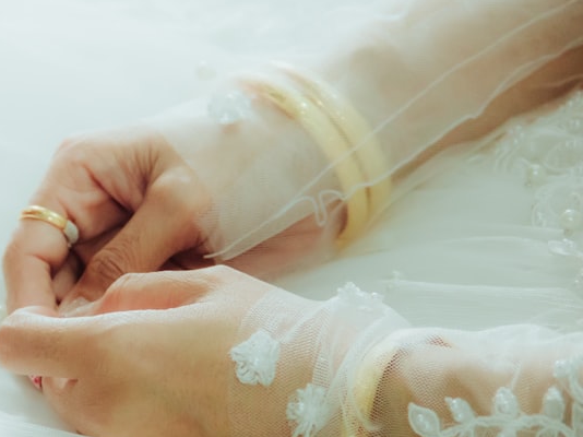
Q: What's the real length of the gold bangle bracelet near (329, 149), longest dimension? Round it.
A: From one end to the other, the gold bangle bracelet near (329, 149) is roughly 6 centimetres.
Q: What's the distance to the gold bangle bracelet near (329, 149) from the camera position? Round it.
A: The gold bangle bracelet near (329, 149) appears at a camera distance of 59 centimetres.
